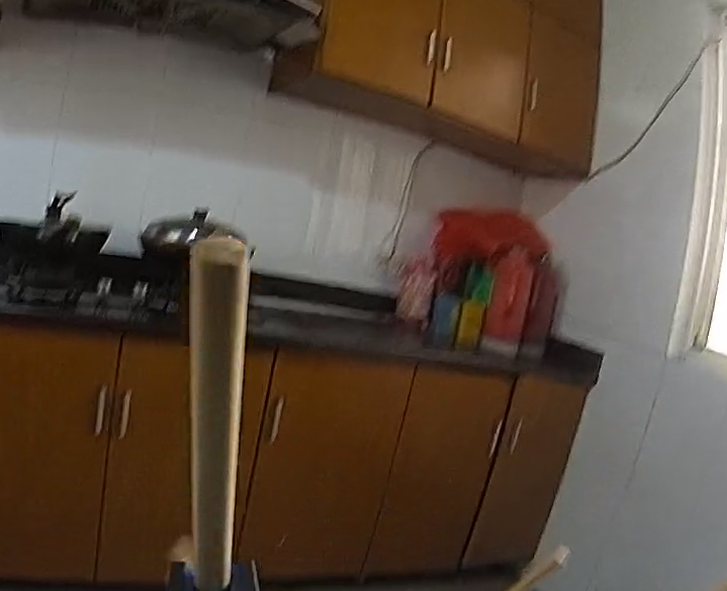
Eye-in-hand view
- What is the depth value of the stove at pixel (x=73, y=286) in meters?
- 1.42m
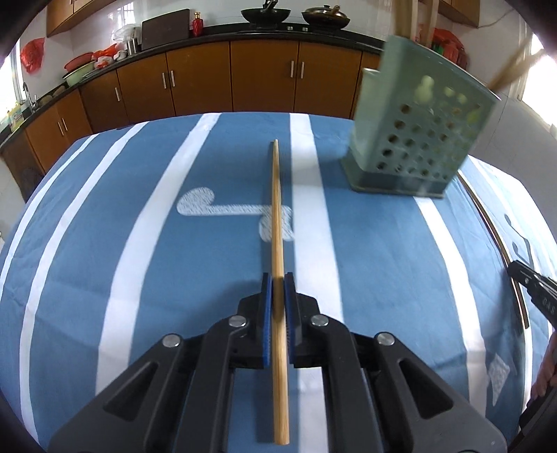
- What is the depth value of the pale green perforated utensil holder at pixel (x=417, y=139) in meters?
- 0.14m
